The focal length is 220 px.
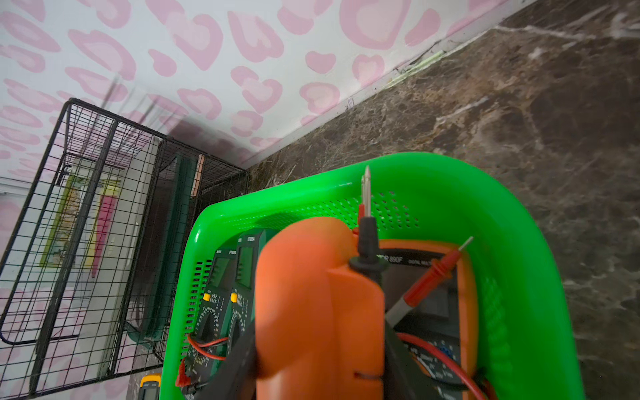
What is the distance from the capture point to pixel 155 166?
1.063 feet

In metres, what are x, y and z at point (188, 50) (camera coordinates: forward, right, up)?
(0.269, -0.154, 0.168)

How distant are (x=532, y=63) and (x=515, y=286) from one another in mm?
188

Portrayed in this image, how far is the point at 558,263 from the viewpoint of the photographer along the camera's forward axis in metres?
0.149

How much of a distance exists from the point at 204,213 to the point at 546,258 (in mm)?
330

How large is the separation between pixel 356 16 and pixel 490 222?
233 millimetres

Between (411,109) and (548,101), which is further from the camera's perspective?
(411,109)

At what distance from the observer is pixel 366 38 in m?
0.255

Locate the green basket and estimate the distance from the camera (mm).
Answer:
(450, 165), 115 mm

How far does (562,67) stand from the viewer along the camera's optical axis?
168 mm

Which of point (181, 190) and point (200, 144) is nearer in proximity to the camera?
point (181, 190)

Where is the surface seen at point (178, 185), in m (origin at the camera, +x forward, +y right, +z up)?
(0.367, -0.227, 0.023)

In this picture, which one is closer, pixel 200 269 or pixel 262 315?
pixel 262 315

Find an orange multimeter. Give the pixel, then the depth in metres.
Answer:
(312, 295), 0.067 metres

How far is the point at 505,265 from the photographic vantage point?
97 mm

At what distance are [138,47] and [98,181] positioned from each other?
159 millimetres

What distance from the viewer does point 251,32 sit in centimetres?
24.9

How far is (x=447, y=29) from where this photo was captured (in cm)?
24.2

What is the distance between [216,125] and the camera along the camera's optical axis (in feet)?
1.291
